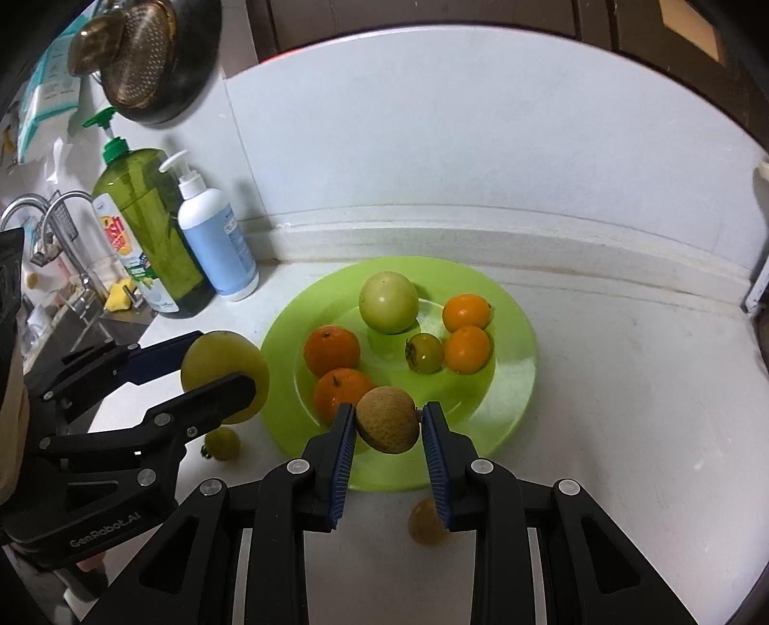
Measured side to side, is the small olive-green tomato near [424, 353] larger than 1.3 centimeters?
yep

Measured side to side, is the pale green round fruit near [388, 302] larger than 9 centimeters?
nope

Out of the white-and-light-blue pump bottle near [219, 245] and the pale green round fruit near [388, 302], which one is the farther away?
the white-and-light-blue pump bottle

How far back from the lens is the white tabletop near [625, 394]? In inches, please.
about 7.2 inches

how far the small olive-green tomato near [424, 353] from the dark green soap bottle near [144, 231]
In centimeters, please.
about 31.5 centimeters

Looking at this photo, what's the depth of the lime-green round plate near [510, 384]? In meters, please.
about 0.191 meters

